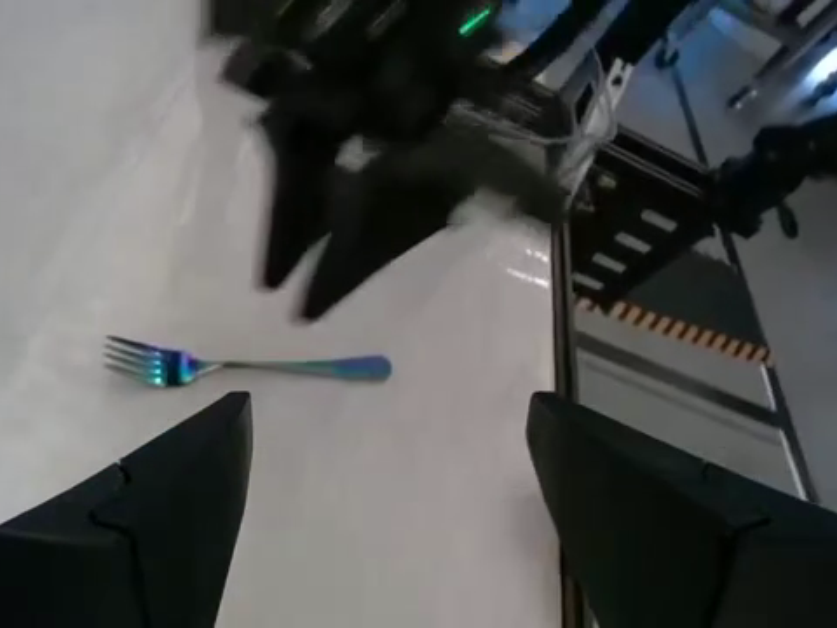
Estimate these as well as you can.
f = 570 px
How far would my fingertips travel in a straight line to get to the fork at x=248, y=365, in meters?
0.278 m away.
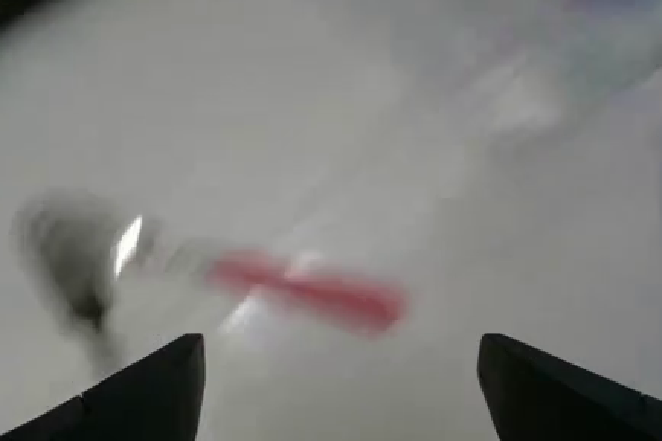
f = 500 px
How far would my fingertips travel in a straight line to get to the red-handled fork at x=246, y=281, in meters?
0.169 m away.
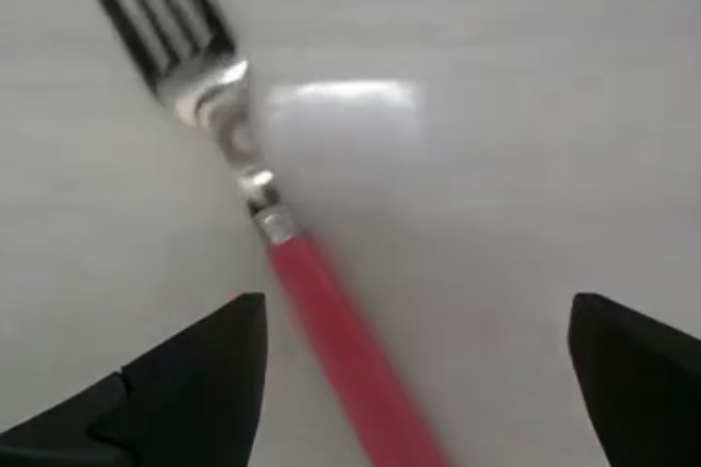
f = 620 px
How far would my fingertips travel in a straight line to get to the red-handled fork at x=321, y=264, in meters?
0.078 m away.
